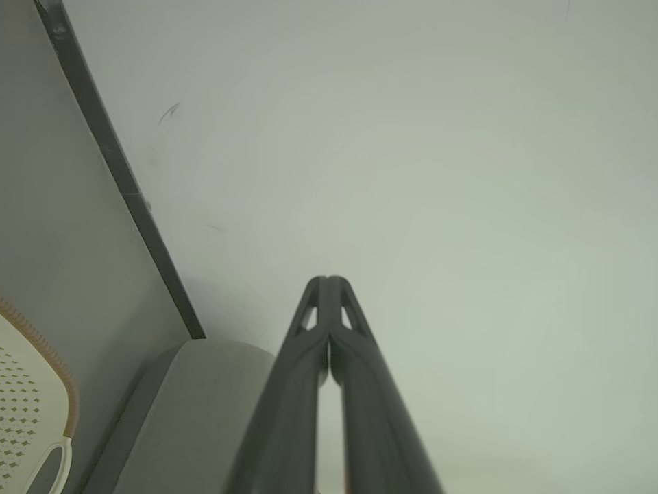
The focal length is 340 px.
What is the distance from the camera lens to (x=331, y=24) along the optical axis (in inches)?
15.80

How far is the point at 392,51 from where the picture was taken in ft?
1.34

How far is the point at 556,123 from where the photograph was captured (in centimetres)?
42.3

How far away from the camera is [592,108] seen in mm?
411
